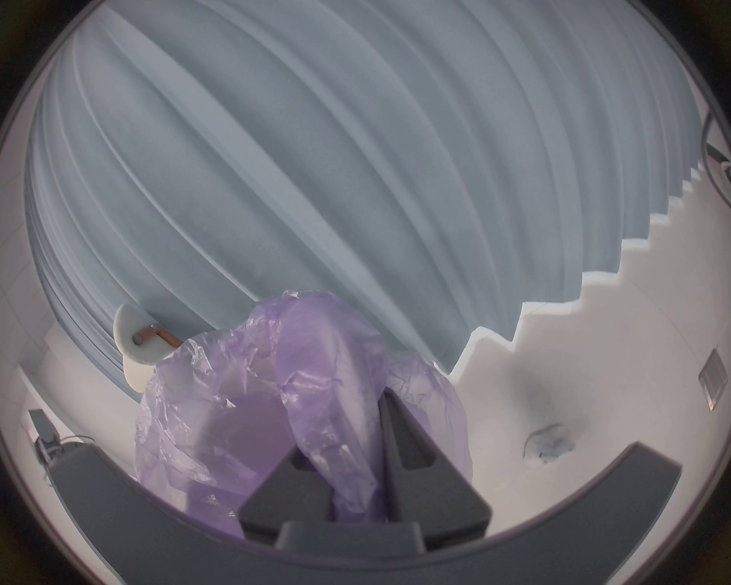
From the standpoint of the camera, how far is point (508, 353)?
1.483 feet

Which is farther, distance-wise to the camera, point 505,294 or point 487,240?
point 505,294

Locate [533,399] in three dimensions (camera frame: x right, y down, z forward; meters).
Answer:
(0.394, 0.249, 0.336)

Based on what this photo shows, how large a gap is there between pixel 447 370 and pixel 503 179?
469 millimetres

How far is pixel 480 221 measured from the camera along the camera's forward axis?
0.27 metres

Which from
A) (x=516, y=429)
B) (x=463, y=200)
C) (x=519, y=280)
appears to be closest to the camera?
(x=463, y=200)

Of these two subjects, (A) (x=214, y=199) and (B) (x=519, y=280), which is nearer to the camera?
(A) (x=214, y=199)

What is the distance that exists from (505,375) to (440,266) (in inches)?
13.24

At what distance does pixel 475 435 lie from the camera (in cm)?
38.1

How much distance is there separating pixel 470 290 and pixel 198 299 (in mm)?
651

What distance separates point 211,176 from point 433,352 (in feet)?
1.98

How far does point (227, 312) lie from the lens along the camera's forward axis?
1.400 ft

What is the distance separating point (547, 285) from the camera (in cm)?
37.9

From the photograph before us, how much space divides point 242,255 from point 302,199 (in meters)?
0.18

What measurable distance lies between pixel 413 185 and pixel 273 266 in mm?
300

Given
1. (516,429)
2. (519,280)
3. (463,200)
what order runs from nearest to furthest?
1. (463,200)
2. (516,429)
3. (519,280)

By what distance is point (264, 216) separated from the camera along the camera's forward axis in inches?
13.64

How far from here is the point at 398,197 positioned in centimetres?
33.4

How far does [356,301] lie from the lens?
478 mm

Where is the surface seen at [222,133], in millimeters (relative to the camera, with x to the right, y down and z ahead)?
(-205, -230, 196)

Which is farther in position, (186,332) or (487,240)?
(186,332)

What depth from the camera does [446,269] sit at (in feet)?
1.37

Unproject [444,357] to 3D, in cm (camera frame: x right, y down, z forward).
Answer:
(20.4, 16.7, 47.6)
